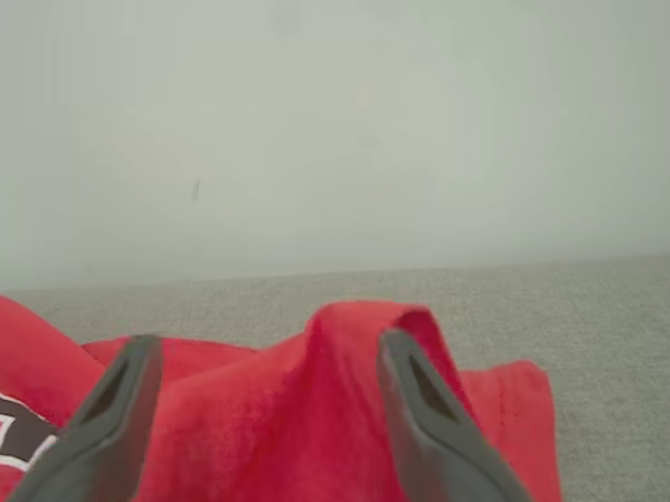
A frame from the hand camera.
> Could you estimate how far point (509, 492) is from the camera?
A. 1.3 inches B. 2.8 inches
B. 2.8 inches
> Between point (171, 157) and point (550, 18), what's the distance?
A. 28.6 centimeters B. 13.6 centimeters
A. 28.6 centimeters
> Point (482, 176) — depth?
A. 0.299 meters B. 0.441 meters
B. 0.441 meters
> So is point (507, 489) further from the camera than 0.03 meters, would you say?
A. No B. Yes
B. Yes
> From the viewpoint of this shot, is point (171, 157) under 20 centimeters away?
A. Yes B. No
B. No
